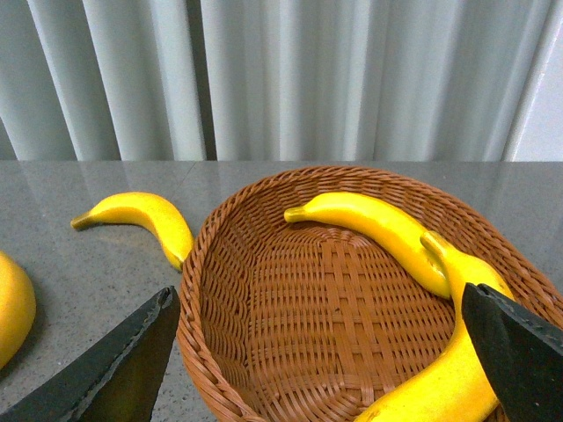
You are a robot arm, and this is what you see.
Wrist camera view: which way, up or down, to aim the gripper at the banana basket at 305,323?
down
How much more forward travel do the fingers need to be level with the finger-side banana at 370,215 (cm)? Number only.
24.1
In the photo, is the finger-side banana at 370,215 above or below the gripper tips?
above
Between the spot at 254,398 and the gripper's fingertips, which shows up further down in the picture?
the spot at 254,398
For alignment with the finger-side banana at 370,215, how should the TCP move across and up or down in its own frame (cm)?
8.3 to the right, 11.4 down
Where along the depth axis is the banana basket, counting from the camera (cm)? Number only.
28.4
